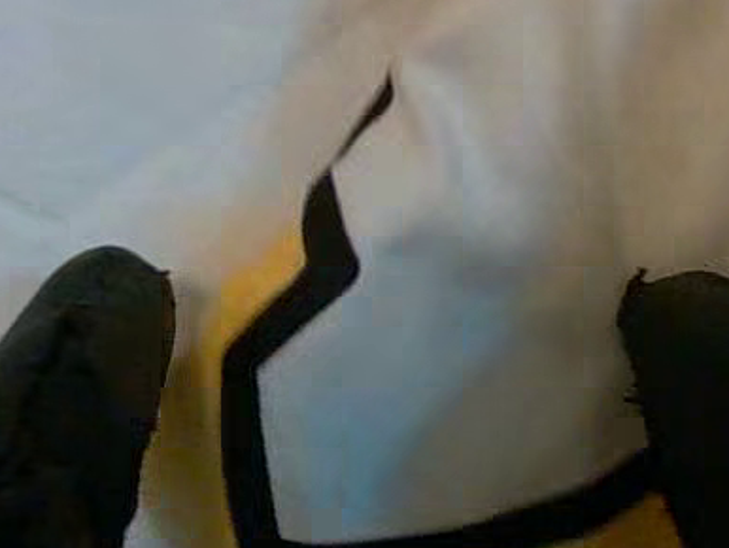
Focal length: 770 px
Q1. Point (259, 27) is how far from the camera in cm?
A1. The camera is 12.1 cm from point (259, 27).

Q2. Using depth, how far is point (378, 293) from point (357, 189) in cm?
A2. I get 1.3 cm.

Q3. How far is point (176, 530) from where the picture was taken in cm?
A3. Looks like 10.9 cm.

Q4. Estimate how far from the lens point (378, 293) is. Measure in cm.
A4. I'd estimate 9.0 cm.

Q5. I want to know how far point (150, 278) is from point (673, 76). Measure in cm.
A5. They're about 7.1 cm apart.

